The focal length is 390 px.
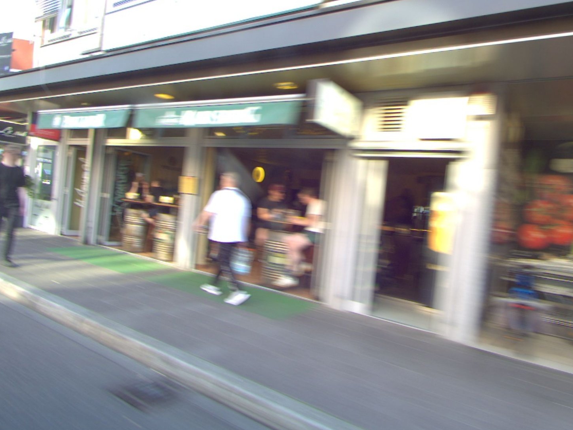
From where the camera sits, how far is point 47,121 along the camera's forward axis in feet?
26.8

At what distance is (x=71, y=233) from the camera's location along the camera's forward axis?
10.6 meters

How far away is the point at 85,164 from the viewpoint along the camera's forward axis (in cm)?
1086

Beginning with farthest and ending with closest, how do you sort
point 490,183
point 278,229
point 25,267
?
point 25,267 > point 278,229 > point 490,183

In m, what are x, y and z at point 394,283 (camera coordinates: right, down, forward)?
(2.16, 1.32, 7.62)

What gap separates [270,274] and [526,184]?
477 centimetres

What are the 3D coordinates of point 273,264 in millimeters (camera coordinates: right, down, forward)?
(-192, 761, 6354)

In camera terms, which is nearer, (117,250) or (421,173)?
(117,250)

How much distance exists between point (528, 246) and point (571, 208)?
0.91 metres

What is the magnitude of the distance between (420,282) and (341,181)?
4.18 meters

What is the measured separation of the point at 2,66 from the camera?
1020cm

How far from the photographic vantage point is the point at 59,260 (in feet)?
24.9

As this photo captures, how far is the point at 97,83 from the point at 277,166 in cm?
981

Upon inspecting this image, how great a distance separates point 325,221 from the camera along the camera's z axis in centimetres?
584

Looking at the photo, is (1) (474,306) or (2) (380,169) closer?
(1) (474,306)

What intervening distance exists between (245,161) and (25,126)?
6895 millimetres

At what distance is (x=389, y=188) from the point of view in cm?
1439

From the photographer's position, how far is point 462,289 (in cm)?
445

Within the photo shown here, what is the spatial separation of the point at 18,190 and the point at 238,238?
4.13 meters

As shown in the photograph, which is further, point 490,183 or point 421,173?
point 421,173

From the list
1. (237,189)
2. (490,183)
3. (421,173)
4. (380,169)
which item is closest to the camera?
(490,183)

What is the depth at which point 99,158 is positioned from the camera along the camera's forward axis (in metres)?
9.41

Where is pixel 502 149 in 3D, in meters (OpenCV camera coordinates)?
(2.80, -0.82, 4.84)
